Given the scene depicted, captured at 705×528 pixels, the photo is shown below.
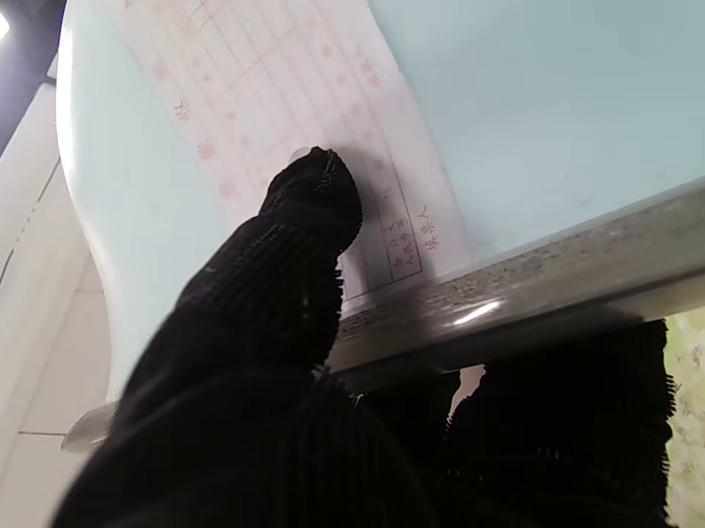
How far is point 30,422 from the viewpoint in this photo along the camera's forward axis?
0.670 metres

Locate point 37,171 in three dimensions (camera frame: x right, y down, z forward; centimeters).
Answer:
(-64.4, -18.9, 85.7)

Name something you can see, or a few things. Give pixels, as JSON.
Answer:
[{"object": "grey slide bar", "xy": [573, 271]}, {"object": "receipt", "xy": [295, 94]}]

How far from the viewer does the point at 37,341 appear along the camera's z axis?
28.22 inches

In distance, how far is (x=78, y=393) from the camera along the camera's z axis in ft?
2.240

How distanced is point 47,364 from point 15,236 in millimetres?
275

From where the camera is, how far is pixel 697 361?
237 mm

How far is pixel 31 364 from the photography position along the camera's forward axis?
702mm

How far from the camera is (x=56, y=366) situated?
0.701 meters

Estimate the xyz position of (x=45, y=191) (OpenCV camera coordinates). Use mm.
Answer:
(-611, -145, 835)

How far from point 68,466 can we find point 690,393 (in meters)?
0.801

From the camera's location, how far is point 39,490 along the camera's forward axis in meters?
0.634

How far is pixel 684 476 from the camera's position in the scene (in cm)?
24.3

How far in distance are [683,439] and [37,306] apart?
3.009 ft
